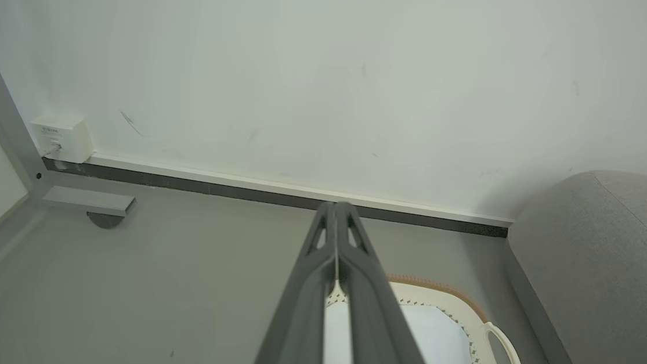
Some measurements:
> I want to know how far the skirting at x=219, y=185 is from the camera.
71 centimetres from the camera.
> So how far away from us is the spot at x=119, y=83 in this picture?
The depth is 56 centimetres.
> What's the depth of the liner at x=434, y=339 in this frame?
It's 45 centimetres away.
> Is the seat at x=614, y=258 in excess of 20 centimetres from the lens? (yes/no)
yes
